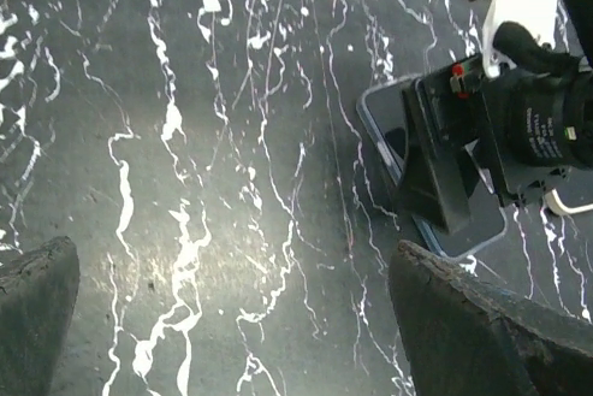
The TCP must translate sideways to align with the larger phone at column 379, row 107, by 115 millimeters to the right.
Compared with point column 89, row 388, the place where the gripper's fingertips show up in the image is higher.
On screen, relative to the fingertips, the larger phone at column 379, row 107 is higher.
